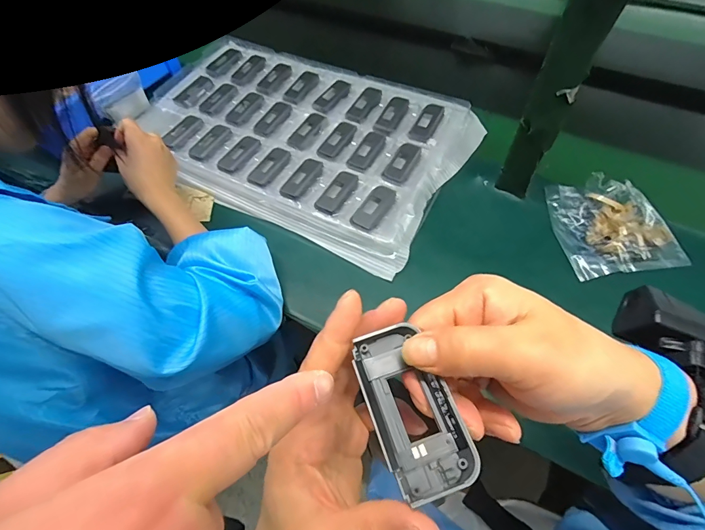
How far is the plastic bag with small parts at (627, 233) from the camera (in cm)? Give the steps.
Opposite edges: (545, 188), (690, 264)
Physical size ~ 21.5 cm
Size in the image = sqrt((690 - 545)**2 + (264 - 188)**2) = 164 px
Focal length ~ 370 px
Depth = focal length * physical size / size in the image = 370 * 21.5 / 164 = 48.5 cm
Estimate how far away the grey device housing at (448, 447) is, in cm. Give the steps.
Opposite edges: (377, 330), (448, 495)
Physical size ~ 8.4 cm
Size in the image = sqrt((448 - 377)**2 + (495 - 330)**2) = 180 px
Depth = focal length * physical size / size in the image = 370 * 8.4 / 180 = 17.3 cm
